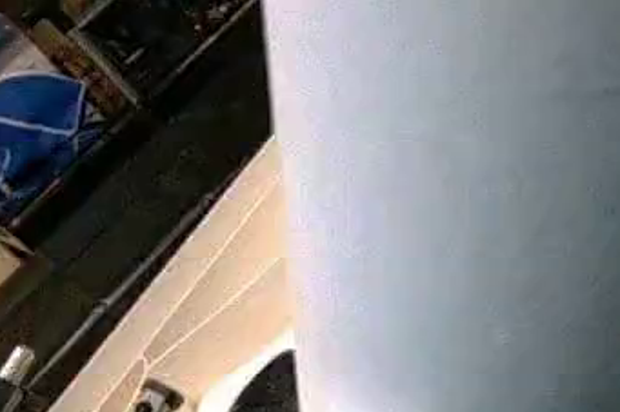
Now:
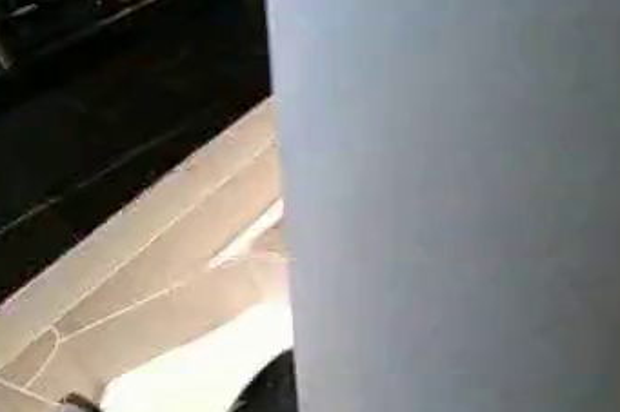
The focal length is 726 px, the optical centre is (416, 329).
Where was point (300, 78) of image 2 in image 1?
moved
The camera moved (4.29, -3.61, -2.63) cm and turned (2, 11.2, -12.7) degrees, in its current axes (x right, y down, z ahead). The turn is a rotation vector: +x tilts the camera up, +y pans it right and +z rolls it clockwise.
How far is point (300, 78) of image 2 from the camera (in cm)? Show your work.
Same point in image 1: it moved, so can't triangulate
Depth ≈ 5.0 cm
